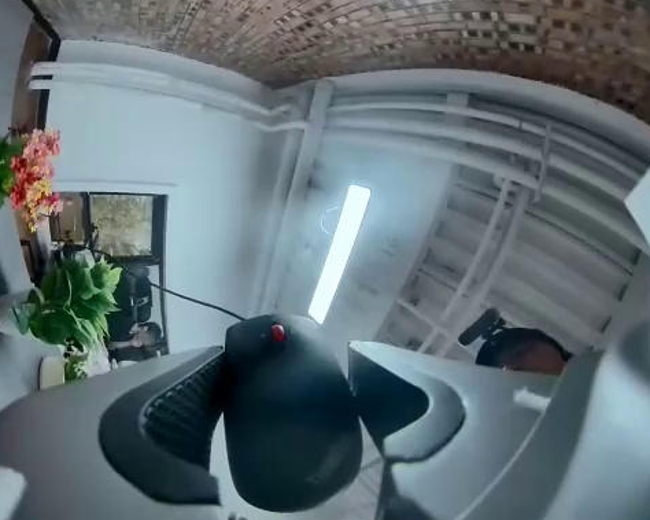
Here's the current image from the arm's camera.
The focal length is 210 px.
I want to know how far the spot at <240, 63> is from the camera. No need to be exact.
I'd estimate 1.3 metres.
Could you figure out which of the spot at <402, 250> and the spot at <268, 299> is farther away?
It's the spot at <268, 299>.
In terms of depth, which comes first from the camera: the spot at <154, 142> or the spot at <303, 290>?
The spot at <154, 142> is closer.
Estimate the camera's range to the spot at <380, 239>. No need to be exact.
Somewhere near 1.9 metres.
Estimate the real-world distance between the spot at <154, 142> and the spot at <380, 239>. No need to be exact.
Approximately 2.2 metres.
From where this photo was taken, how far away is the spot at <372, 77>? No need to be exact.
1.2 metres, roughly.
